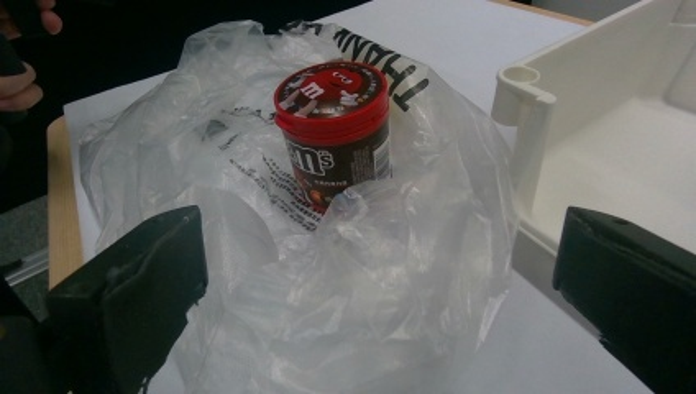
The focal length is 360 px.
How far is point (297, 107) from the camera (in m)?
0.188
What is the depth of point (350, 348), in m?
0.142
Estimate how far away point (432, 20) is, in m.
0.426
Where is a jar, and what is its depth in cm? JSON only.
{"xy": [334, 137], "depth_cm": 18.4}
